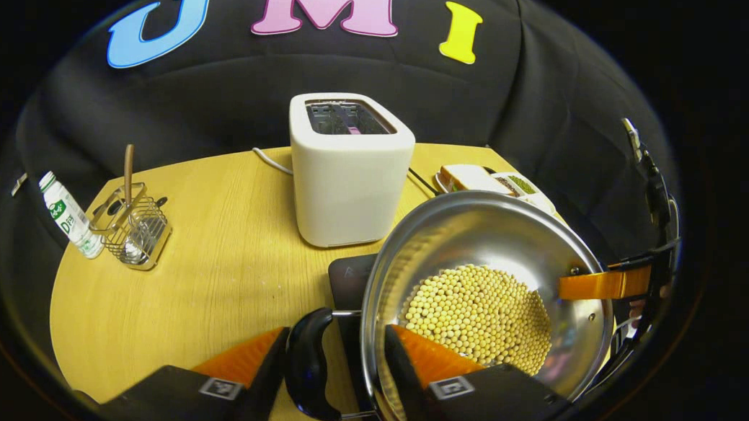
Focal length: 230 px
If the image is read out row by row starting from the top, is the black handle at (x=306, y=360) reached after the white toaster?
yes
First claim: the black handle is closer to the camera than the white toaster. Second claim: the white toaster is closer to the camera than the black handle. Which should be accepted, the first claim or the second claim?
the first claim
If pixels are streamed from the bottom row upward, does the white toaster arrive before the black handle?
no
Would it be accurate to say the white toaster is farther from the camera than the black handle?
yes
